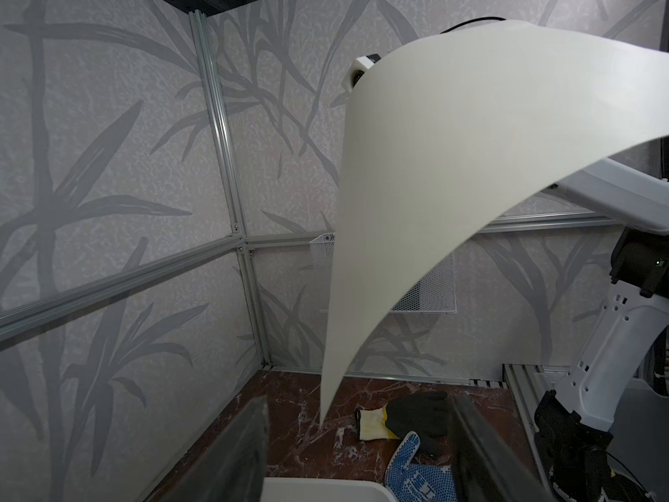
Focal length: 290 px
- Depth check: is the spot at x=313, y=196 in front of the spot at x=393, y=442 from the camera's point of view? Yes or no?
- no
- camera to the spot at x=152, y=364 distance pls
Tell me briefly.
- 26.1 inches, roughly.
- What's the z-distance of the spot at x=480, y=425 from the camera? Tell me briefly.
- 3.0 inches, roughly.
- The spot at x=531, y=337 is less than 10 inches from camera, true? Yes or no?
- no
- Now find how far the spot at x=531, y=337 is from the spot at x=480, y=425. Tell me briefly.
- Best guess: 31.8 inches.
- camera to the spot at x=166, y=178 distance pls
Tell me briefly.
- It's about 28.0 inches away.
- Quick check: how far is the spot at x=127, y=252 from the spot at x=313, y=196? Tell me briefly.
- Around 17.3 inches, point to point.
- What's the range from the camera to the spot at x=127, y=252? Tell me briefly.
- Its depth is about 24.6 inches.
